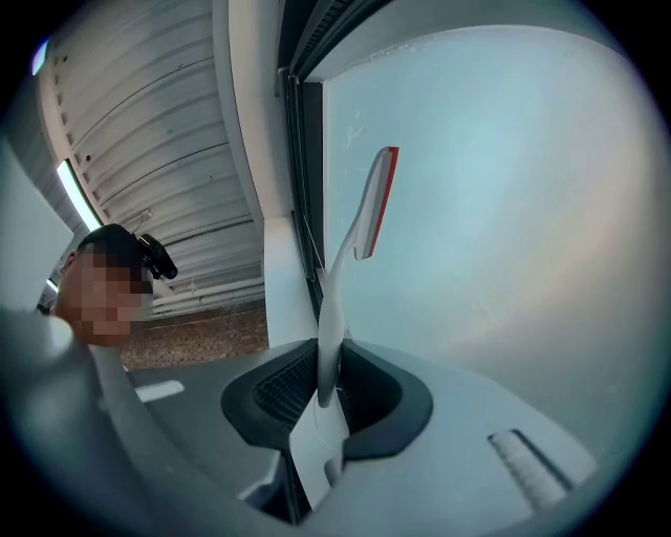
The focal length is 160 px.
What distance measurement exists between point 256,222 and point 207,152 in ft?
2.51

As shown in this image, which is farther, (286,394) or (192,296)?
(192,296)

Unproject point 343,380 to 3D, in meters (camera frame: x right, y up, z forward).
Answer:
(0.005, -0.077, 0.090)

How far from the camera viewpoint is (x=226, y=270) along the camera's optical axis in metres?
1.86

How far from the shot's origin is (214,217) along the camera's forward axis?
4.353 feet

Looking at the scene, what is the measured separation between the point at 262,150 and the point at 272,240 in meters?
0.66

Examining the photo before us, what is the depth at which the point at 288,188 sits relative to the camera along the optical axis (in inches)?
47.00

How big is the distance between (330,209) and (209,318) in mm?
2256

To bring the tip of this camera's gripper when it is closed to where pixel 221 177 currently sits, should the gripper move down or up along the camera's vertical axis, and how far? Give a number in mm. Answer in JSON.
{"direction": "up", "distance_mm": 794}

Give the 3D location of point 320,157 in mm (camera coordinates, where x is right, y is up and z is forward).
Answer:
(-48, 342, 454)

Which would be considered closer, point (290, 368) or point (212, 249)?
point (290, 368)

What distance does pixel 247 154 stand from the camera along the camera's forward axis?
35.77 inches

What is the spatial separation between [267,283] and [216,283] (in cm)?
152.7

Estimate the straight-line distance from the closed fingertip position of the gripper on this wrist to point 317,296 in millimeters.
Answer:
664

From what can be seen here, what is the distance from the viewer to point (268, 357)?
7.1 cm

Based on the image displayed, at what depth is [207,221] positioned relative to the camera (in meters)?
1.32

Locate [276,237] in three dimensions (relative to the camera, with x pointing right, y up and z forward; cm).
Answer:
(-43.8, 19.4, 112.7)

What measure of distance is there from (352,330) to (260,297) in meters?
1.70

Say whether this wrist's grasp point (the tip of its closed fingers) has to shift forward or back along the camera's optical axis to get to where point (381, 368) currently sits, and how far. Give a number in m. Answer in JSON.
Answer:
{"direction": "back", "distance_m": 0.042}

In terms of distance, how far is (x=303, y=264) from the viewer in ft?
2.71

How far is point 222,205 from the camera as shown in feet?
4.18

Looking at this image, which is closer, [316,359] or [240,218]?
[316,359]

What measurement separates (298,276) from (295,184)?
559 mm

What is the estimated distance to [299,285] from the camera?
868mm

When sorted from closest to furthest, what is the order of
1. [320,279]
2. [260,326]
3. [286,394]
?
[286,394] < [320,279] < [260,326]

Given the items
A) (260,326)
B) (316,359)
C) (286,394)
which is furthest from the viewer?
(260,326)

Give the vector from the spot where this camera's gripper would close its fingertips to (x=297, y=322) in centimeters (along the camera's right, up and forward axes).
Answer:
(-17.8, -23.4, 62.6)
